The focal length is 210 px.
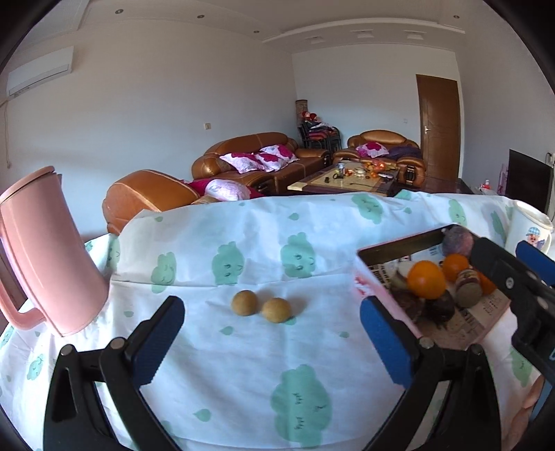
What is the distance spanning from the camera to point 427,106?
2.593 metres

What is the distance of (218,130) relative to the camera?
2.616m

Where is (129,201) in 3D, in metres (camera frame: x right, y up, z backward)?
(-0.850, 0.218, -1.053)

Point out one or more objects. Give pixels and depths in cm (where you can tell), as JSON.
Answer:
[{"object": "pink lidded jug", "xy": [45, 256]}, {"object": "pink tin box", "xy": [368, 284], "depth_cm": 17.6}]

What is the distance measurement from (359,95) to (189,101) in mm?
3167

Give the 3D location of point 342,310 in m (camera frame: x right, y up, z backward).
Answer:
(0.072, -0.074, -0.198)

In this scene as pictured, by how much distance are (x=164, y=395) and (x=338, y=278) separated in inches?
8.69

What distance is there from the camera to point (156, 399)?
0.119m

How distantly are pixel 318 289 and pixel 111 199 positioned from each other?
62.94 inches

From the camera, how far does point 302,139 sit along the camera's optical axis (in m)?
3.953

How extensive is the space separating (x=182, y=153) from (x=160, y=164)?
344 millimetres

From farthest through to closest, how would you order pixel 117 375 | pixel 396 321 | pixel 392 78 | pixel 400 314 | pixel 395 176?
pixel 392 78
pixel 395 176
pixel 400 314
pixel 396 321
pixel 117 375

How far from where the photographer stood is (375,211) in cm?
27.2

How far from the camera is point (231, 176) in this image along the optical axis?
213.0cm

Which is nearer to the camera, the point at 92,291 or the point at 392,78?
the point at 92,291

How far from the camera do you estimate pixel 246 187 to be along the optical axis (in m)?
1.423

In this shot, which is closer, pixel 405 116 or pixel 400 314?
pixel 400 314

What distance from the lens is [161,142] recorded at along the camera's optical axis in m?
2.017
